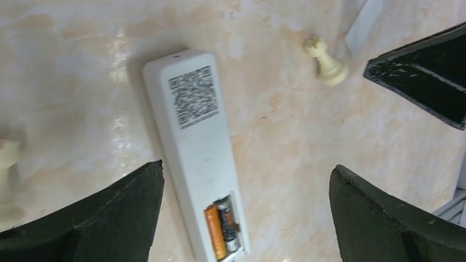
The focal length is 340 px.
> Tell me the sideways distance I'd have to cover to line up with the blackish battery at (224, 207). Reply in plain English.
It comes to 0.5 in left.
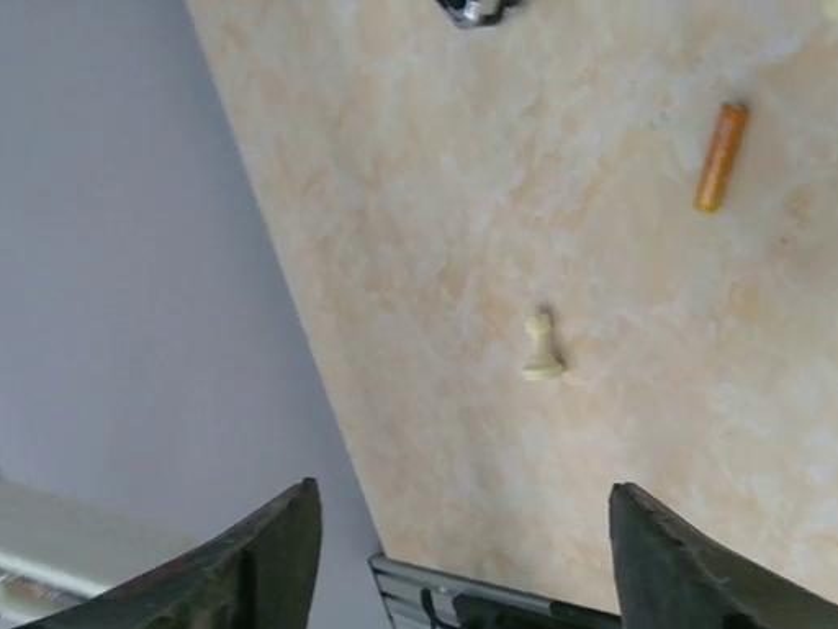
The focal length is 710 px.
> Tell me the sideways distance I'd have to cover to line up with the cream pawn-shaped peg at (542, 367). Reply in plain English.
It comes to 1.5 in right.
